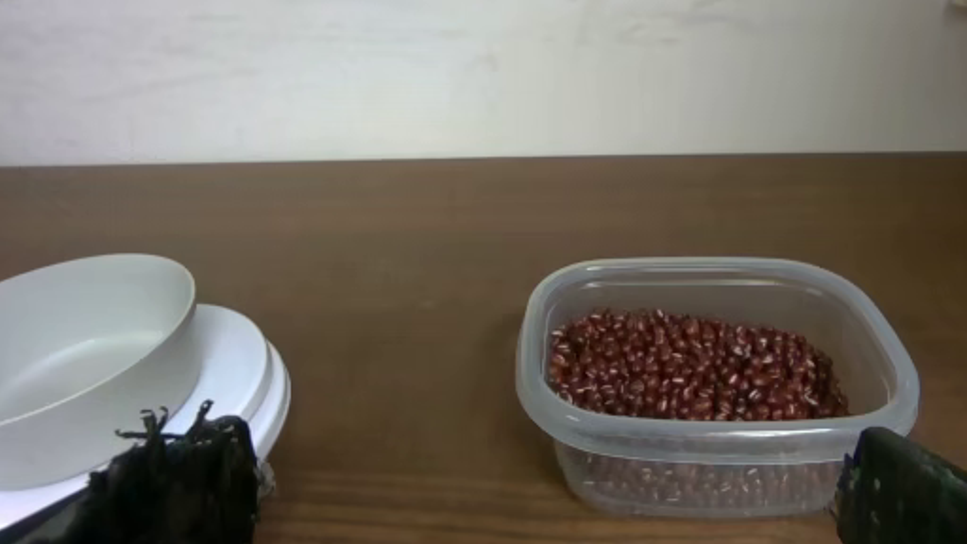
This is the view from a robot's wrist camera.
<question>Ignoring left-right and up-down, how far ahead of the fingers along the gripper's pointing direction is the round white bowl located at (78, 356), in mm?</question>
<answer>~182 mm</answer>
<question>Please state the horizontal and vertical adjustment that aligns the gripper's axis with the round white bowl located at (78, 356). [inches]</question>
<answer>9.7 in left / 4.6 in down</answer>
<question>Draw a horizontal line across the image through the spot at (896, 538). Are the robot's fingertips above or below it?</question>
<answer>above</answer>
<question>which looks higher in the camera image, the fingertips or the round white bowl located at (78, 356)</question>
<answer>the round white bowl located at (78, 356)</answer>
